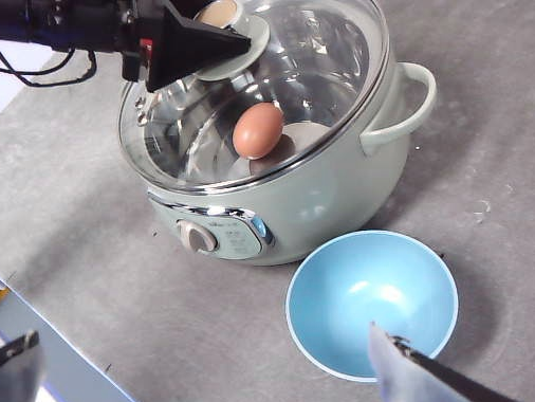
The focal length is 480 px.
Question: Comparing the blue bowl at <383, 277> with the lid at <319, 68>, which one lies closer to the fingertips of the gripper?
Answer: the blue bowl

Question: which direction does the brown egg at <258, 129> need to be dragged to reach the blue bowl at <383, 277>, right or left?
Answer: right

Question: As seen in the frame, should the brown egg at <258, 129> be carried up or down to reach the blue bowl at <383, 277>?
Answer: down

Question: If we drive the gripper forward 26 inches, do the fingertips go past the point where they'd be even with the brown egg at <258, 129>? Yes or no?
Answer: yes

